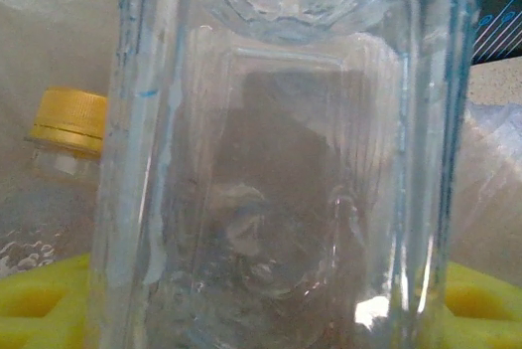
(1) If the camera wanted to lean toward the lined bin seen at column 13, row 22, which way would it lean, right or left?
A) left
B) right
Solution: A)
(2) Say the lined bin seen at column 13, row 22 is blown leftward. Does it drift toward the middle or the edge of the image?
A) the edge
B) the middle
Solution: A)
